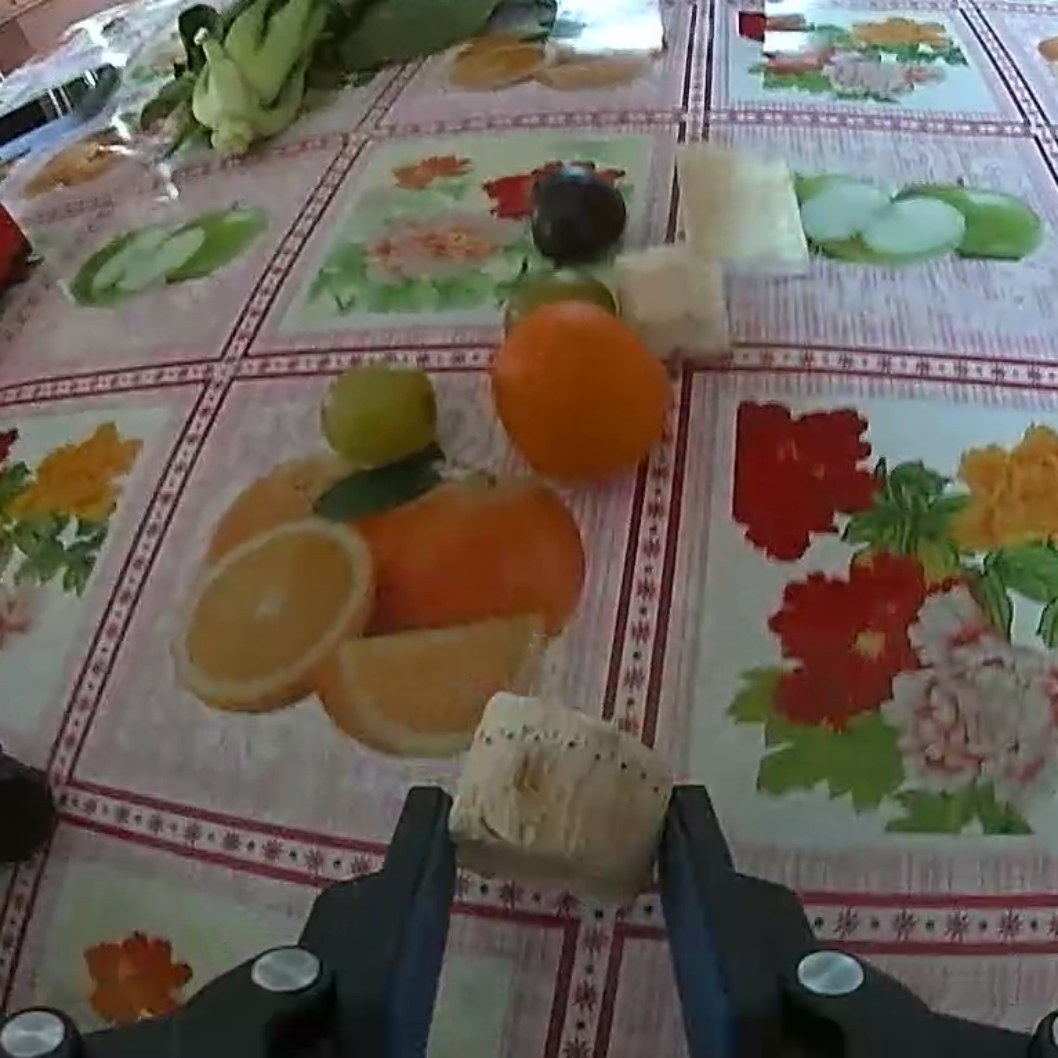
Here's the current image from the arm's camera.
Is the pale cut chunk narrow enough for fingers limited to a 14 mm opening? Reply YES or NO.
NO.
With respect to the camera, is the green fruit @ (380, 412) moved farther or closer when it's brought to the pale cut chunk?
Closer.
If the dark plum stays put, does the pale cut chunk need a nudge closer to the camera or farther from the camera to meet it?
Farther.
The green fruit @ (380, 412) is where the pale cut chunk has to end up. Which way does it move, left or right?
Left.
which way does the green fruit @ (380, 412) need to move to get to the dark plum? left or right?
Right.
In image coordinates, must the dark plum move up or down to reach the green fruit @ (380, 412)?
Down.
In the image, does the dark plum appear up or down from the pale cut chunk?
Up.
